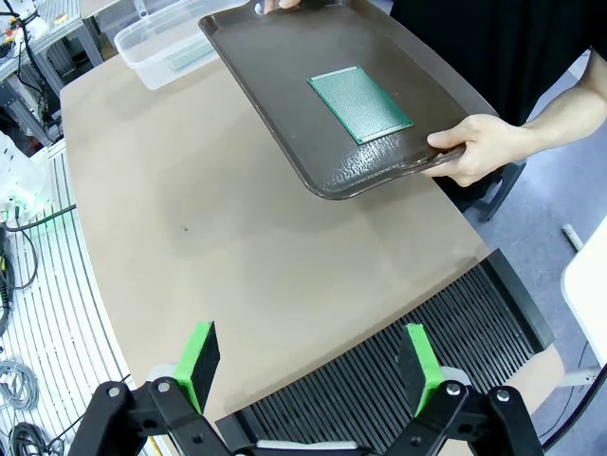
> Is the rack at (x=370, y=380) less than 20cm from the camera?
no
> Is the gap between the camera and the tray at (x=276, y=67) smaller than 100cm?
yes
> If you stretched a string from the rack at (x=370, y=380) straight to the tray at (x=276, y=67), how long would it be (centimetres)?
45.6cm
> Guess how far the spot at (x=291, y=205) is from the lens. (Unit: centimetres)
55.9cm
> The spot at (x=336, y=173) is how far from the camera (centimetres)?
38.2cm
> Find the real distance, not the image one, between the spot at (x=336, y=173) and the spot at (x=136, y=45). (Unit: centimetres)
67.0cm
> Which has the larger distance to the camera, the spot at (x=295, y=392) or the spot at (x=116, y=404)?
the spot at (x=295, y=392)
